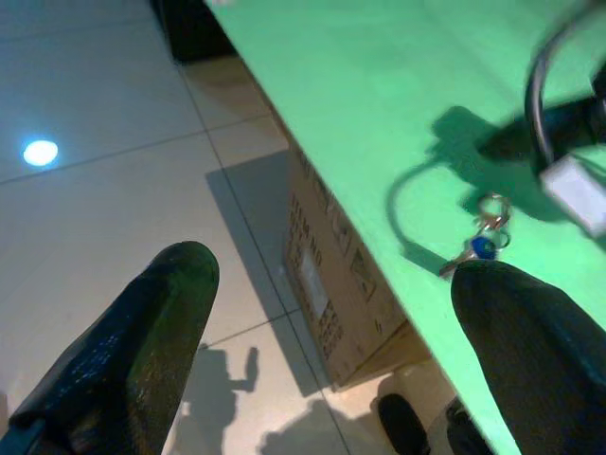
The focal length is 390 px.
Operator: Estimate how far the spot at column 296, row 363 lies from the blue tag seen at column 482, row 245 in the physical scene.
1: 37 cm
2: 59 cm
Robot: 2
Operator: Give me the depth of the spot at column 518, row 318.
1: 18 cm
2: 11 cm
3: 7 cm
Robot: 3
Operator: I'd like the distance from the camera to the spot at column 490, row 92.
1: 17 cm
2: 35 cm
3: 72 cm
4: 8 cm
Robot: 2
